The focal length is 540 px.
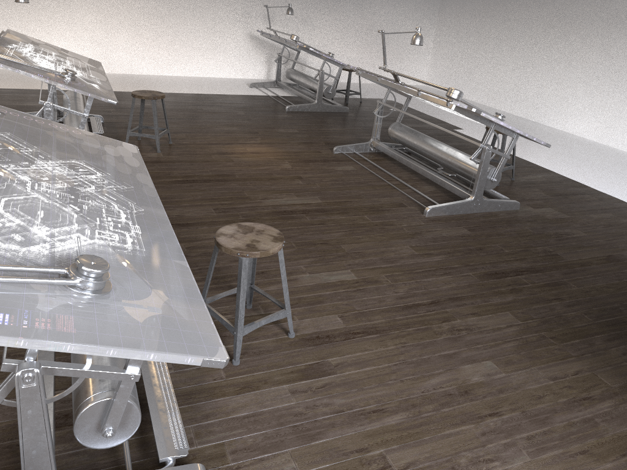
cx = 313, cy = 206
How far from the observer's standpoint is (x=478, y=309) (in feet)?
10.1

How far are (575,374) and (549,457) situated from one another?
0.64m

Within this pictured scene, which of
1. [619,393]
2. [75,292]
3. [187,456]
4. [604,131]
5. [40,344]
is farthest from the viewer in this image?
[604,131]

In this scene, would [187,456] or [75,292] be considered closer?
[75,292]

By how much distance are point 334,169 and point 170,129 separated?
6.57ft

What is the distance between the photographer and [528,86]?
8.89 metres

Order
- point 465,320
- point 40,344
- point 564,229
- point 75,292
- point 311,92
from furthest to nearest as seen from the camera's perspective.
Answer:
point 311,92, point 564,229, point 465,320, point 75,292, point 40,344

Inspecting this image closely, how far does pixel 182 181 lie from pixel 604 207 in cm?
383

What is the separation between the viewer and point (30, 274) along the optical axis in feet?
4.79

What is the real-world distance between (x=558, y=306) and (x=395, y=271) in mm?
967

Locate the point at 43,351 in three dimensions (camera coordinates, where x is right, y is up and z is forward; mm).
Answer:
(-1070, -574, 2145)

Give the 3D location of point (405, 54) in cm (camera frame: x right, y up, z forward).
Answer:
(186, 308, 1095)

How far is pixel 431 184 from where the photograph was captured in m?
5.13

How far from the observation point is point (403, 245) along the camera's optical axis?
3770mm

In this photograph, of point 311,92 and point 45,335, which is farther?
point 311,92

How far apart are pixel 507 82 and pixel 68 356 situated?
8.67 meters

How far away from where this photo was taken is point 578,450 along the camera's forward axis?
2137 millimetres

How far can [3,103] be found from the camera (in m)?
6.29

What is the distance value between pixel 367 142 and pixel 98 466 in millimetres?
4541

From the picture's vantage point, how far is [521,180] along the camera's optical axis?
558 cm

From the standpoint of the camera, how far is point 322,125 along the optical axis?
275 inches

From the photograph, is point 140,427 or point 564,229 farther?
point 564,229

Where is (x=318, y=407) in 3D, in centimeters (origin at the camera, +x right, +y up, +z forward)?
(2, -82, 221)
